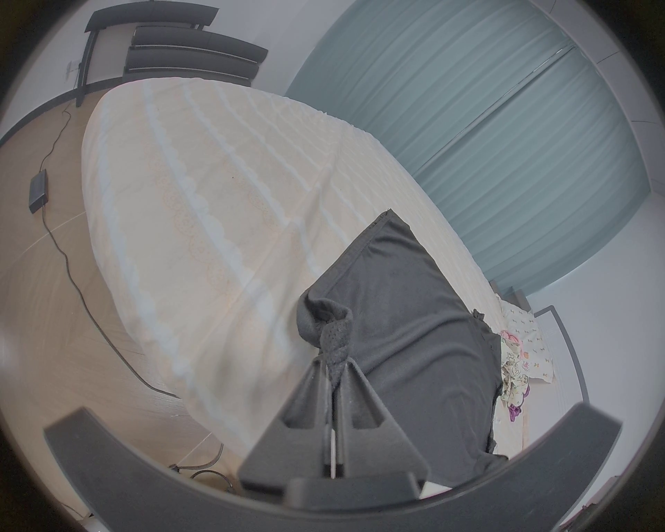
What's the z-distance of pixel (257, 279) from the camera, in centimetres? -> The camera is 13.3 cm from pixel (257, 279).
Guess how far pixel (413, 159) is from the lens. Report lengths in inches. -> Estimated at 52.1 in.
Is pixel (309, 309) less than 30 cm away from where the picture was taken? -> yes
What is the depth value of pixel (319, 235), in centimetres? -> Approximately 21.3 cm.
